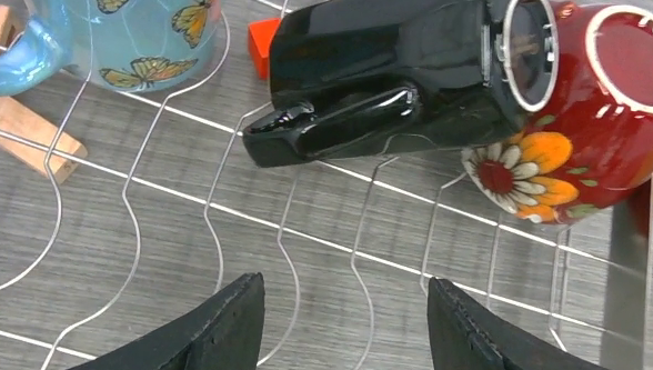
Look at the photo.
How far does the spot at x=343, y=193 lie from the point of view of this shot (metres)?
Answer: 0.303 m
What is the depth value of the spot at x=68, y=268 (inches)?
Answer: 10.3 in
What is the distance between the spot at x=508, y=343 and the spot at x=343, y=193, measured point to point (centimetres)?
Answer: 22.3 cm
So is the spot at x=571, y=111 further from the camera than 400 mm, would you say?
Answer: No
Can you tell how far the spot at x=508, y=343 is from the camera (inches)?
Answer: 3.2 in
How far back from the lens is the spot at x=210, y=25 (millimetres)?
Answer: 235 mm
